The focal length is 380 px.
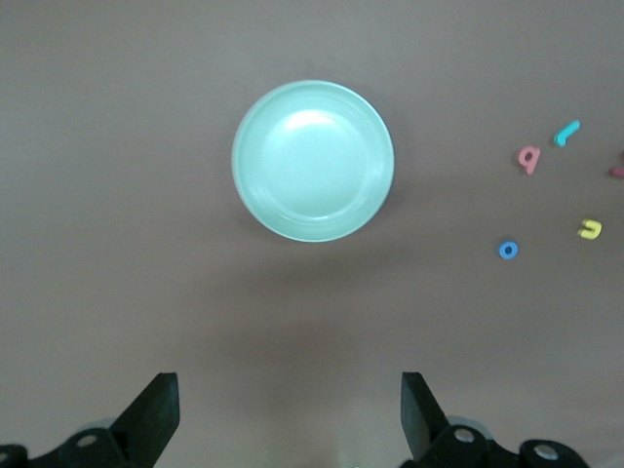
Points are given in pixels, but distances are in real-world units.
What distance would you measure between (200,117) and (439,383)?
20.36 inches

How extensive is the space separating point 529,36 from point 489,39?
1.87 inches

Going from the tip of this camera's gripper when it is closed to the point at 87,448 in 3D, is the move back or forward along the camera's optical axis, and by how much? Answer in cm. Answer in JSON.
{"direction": "back", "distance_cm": 6.5}

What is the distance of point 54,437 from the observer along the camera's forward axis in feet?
2.023

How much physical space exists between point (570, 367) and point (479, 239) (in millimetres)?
263

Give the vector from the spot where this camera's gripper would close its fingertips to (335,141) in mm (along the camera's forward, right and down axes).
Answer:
(313, 37, -184)

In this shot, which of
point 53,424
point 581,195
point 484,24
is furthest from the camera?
point 53,424

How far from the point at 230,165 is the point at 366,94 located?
19.4 centimetres

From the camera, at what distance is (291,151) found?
1.578 feet

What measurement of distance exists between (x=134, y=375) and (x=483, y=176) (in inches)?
23.17

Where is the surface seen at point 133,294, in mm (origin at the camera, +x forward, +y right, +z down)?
(545, -264, 82)

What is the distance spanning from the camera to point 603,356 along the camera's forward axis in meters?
0.568

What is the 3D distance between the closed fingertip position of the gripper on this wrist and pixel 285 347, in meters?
0.416

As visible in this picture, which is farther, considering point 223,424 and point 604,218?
point 223,424

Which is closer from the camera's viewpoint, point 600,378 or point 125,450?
point 125,450

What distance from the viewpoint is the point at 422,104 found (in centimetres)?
47.0

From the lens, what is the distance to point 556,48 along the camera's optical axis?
45.1 centimetres

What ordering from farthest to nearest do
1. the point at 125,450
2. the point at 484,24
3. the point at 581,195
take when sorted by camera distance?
the point at 581,195
the point at 484,24
the point at 125,450

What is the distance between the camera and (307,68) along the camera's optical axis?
0.459 metres

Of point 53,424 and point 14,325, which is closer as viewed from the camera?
point 14,325

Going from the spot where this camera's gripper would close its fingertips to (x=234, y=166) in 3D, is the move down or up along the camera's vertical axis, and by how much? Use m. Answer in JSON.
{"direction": "up", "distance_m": 0.151}

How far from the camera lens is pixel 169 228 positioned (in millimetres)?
516

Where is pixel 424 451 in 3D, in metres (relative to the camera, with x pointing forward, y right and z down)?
(0.116, 0.034, 0.066)

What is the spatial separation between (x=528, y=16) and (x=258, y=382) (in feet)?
2.001

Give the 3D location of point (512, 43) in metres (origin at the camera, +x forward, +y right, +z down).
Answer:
(0.450, 0.237, -0.234)

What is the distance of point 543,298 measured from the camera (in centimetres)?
54.2

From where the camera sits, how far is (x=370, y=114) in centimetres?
45.3
